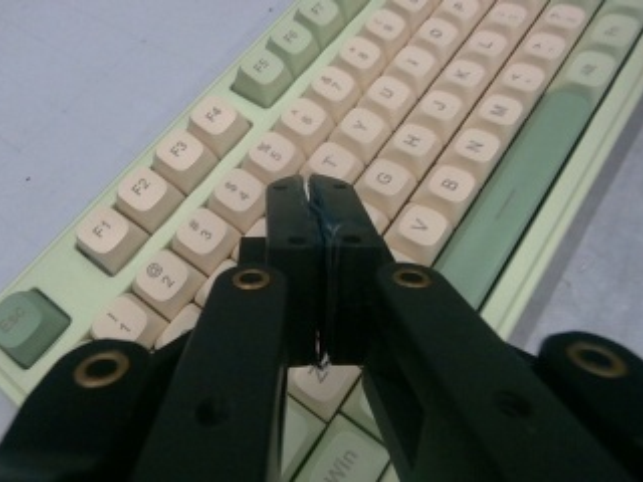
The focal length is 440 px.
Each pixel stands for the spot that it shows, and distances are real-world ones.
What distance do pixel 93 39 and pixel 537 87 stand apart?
9.03 inches

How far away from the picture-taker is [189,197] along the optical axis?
15.2cm

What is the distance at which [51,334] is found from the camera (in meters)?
0.129

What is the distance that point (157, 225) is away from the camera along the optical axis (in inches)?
5.75

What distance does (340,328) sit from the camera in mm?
89

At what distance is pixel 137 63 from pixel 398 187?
0.549 feet

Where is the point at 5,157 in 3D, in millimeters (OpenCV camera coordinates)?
(-157, -41, 202)

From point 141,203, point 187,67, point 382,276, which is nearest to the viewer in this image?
point 382,276

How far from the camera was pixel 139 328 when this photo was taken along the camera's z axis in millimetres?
126

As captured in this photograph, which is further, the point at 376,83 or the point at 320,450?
the point at 376,83

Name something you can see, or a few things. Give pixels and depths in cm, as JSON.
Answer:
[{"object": "letter keys", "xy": [459, 131], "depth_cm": 16.5}]

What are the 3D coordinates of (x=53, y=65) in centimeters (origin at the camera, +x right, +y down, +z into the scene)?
(-15.0, -9.8, 23.0)

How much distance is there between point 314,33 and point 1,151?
6.48 inches

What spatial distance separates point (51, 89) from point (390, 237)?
0.663 ft

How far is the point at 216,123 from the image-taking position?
0.156 meters

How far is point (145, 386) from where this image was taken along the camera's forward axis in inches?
2.30

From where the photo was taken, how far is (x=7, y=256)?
178mm

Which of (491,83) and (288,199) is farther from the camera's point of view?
(491,83)
